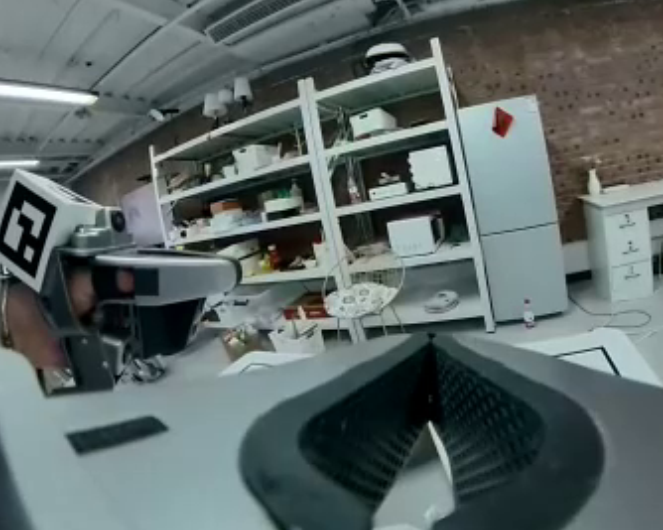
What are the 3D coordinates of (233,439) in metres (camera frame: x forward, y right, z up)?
(0.061, -0.021, -0.035)

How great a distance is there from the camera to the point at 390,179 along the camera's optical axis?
80.62 inches

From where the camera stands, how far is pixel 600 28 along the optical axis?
1.247 metres

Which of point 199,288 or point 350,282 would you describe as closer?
point 199,288

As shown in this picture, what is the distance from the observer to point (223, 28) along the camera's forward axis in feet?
6.835

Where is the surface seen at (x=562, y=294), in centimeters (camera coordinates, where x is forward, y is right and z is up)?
(160.2, 146.9, -27.6)

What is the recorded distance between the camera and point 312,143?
2074 millimetres

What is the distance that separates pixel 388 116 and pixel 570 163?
1.556 metres

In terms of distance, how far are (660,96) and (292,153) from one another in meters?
3.206

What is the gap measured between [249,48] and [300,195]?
1.426 meters

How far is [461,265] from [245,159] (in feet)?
6.654

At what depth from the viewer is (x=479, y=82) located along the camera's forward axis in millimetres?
1917

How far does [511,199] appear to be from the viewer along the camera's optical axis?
5.197 ft

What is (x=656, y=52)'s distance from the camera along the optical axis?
1.053 m

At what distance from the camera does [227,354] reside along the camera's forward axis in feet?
9.180

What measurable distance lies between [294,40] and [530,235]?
2574mm

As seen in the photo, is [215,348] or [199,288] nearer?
[199,288]

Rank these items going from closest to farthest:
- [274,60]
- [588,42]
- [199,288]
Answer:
[199,288], [588,42], [274,60]

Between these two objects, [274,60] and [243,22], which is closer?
[243,22]

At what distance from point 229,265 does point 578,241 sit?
2657mm

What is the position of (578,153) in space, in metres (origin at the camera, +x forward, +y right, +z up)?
(1.708, 1.930, 0.824)

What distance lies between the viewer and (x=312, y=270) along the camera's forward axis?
8.013 ft

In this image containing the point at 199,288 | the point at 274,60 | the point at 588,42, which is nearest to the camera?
the point at 199,288
